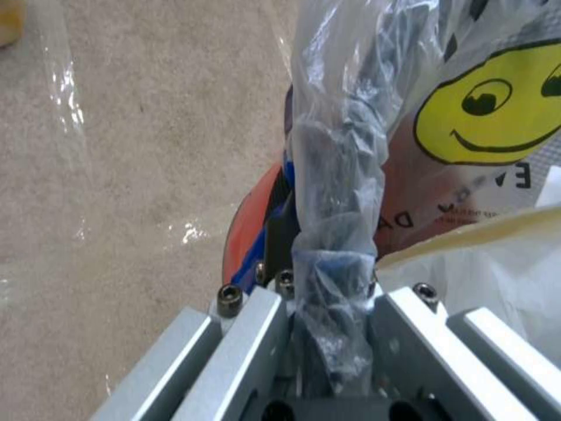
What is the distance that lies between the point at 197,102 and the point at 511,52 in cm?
58.6

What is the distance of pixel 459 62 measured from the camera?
0.424 ft

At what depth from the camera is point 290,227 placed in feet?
0.41

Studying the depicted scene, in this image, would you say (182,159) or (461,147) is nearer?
(461,147)

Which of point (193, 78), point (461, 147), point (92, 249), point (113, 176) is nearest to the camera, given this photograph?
point (461, 147)

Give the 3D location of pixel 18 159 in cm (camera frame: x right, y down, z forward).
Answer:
(-40.5, -5.8, 43.6)

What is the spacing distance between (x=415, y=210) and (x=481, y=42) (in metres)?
0.09

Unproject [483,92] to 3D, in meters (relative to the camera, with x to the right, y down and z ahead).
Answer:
(0.100, -0.044, 0.141)

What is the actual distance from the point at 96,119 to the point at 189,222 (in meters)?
0.21

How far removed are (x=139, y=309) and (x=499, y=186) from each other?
1.533 feet

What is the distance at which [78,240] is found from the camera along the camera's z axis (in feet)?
1.44

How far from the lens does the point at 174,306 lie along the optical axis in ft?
1.55

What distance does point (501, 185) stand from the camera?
17.0 centimetres

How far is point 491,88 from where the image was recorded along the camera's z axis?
13.9 cm

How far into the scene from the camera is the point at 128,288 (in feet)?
1.47

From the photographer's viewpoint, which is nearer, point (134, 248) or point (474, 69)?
point (474, 69)

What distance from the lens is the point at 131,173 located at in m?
0.51

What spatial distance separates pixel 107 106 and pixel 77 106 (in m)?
0.05

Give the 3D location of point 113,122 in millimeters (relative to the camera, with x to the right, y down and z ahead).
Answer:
(-310, -121, 523)

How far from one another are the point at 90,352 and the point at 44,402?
0.200 ft

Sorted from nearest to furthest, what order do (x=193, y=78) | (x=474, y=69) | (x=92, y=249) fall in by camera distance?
1. (x=474, y=69)
2. (x=92, y=249)
3. (x=193, y=78)

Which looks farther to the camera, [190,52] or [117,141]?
[190,52]

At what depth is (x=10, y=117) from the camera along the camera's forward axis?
0.45m
